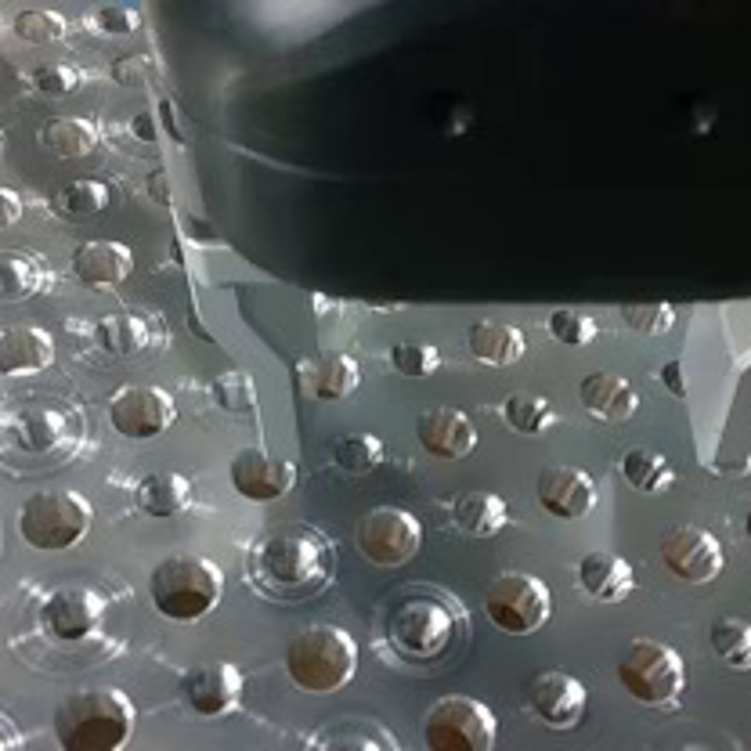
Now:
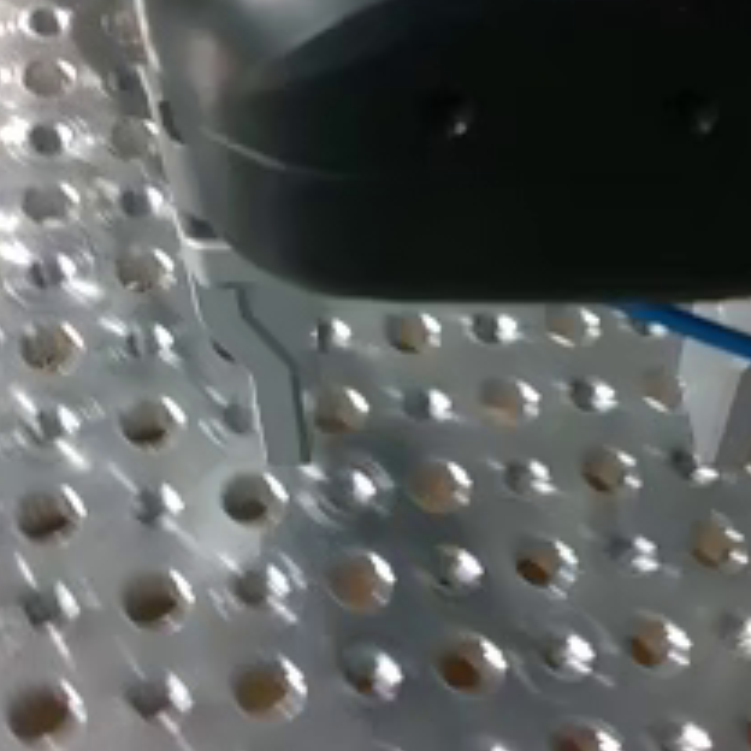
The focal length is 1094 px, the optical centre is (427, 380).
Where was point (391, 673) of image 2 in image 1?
out of view
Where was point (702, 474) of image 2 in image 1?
out of view
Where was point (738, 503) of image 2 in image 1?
out of view
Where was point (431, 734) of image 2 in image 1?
out of view
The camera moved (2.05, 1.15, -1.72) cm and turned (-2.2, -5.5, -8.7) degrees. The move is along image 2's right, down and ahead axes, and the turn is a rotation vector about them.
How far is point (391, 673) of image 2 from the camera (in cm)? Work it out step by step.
In image 1: out of view, so can't triangulate
Depth: about 15.3 cm
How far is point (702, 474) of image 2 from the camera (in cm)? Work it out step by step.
In image 1: out of view, so can't triangulate
Depth: about 17.8 cm
